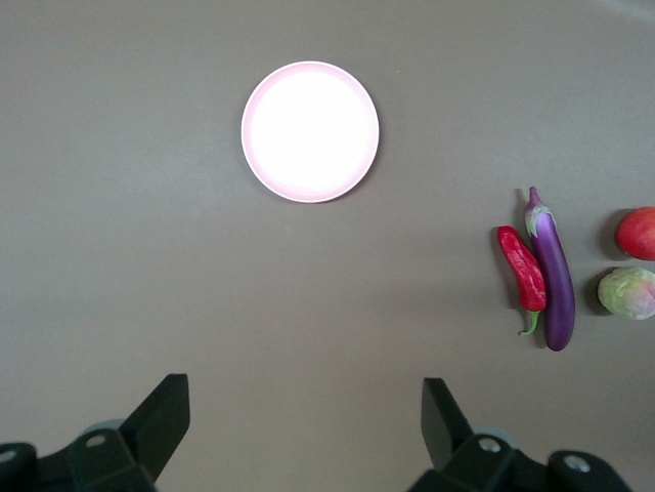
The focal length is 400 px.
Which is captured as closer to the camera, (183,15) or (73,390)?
(183,15)

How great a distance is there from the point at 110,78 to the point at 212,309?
1.247 ft

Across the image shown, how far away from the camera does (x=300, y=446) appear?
0.645m

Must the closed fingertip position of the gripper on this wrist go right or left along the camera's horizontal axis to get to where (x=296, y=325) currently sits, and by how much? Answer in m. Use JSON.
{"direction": "left", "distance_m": 0.044}

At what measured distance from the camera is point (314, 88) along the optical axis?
22.52 inches

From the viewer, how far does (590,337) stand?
0.613 meters

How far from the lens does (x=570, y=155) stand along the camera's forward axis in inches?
22.92

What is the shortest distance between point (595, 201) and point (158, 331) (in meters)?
0.704

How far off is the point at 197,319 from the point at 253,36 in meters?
0.436

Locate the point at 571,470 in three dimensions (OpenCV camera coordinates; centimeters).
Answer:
(5.7, 5.2, 9.4)

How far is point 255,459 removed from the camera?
650 millimetres

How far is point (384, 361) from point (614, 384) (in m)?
0.364

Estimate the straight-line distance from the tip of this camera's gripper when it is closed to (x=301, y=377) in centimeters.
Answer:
49.0

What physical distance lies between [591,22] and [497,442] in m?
0.675

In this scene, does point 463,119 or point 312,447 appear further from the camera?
point 312,447

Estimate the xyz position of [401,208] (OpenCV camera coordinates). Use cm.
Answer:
(10.7, -6.3, 59.7)

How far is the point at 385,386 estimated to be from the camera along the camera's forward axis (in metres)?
0.629

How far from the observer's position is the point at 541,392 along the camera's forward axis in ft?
2.046

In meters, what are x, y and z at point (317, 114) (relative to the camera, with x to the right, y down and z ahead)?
(-0.019, -0.198, 0.577)

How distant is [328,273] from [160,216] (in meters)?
0.274

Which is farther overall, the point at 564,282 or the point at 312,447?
the point at 312,447

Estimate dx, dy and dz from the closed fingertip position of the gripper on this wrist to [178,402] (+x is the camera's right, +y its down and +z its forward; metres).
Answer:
(-0.045, -0.007, -0.021)

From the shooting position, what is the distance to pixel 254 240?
61.0cm

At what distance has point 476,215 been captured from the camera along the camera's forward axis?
0.597m

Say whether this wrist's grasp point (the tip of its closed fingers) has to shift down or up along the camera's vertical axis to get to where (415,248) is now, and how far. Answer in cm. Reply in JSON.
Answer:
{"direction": "up", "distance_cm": 6.5}
